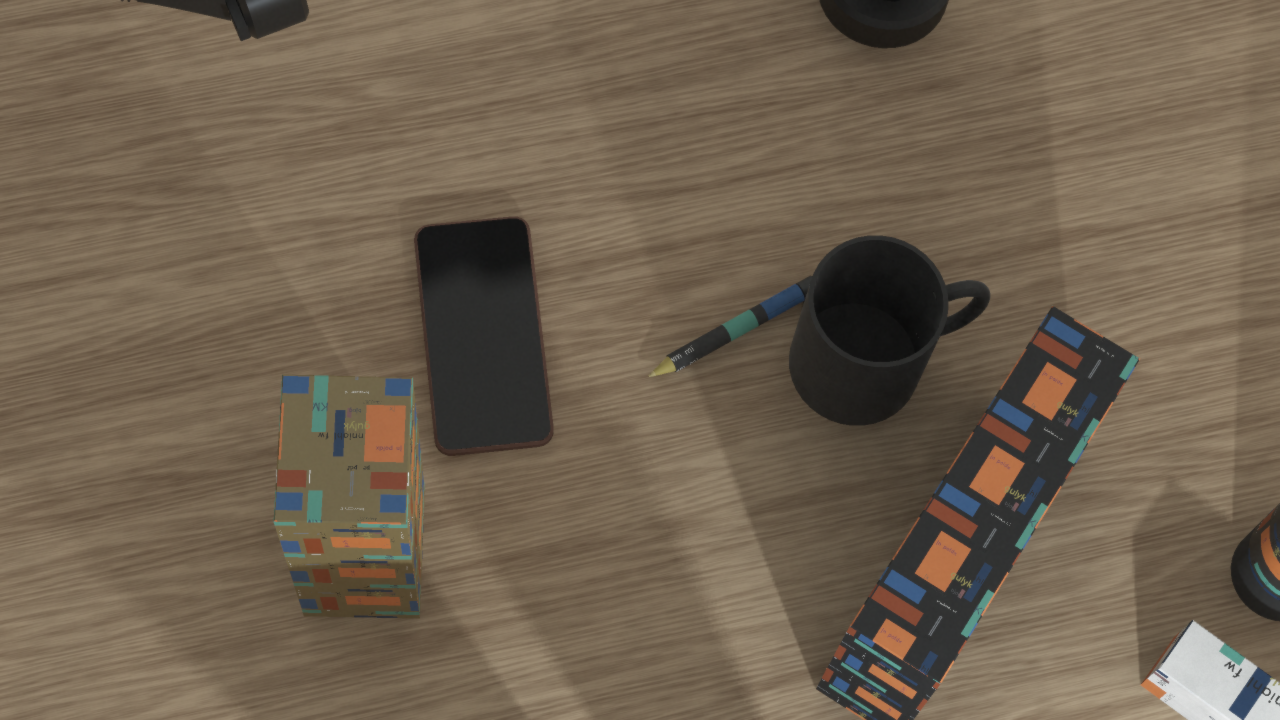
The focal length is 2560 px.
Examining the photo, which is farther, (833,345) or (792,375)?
(792,375)

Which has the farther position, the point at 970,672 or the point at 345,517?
the point at 970,672

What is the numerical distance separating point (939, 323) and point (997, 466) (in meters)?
0.12

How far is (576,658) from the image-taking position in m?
1.53

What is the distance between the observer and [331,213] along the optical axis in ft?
5.30

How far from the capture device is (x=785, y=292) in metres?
1.60

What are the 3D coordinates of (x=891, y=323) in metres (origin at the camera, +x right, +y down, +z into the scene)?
(0.158, -0.023, 1.606)

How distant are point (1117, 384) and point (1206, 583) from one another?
198 mm

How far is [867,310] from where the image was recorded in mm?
1608

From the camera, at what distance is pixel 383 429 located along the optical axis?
53.20 inches

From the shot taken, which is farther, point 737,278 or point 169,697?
point 737,278

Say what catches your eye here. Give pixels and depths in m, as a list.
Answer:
- box (977, 521): 1.400 m

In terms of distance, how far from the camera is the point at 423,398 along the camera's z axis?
157.9 centimetres

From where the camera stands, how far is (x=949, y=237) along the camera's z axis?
64.24 inches

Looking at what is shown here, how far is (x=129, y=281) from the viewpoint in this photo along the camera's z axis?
5.233 feet

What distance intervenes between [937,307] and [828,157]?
17.1 cm

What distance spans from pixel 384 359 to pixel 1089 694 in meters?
0.47

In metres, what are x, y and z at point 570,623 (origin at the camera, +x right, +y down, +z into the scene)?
(-0.042, 0.158, 1.537)
